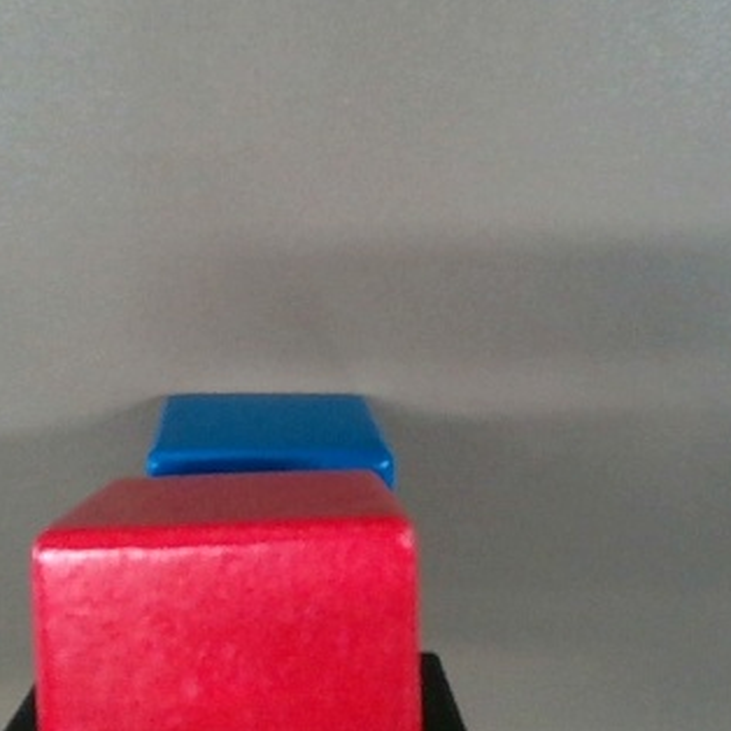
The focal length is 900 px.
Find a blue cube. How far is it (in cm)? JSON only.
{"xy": [266, 436], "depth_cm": 18.6}
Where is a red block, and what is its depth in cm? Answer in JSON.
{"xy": [226, 706], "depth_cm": 11.8}
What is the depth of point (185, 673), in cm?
11.7
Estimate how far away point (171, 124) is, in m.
0.20
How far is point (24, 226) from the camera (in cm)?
20.5
